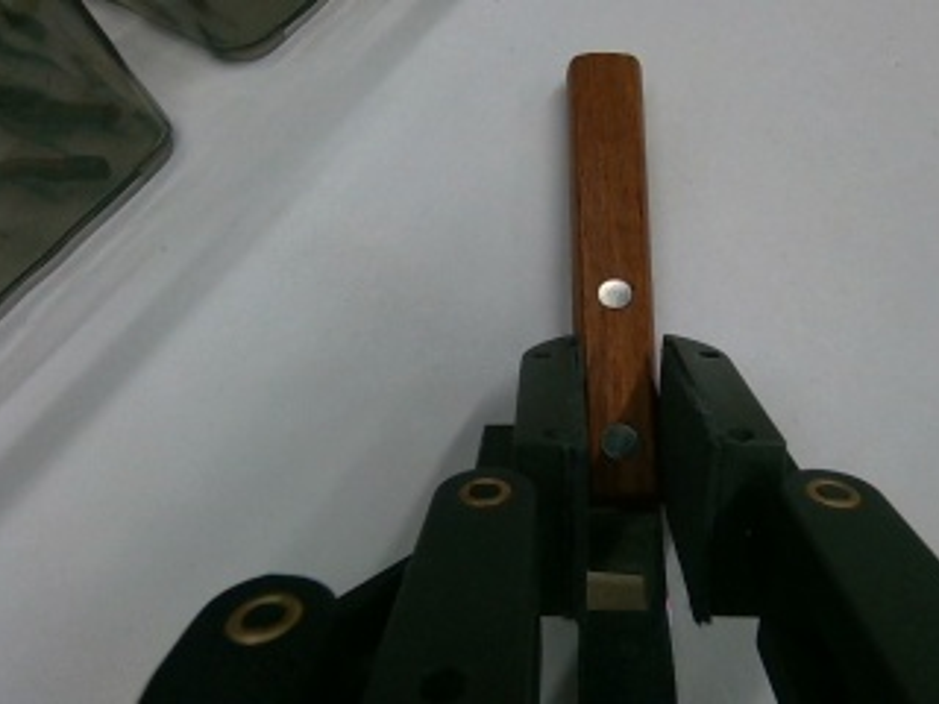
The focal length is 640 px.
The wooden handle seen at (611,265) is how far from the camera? 9.8 cm.
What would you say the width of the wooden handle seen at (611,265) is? 1.2 cm.
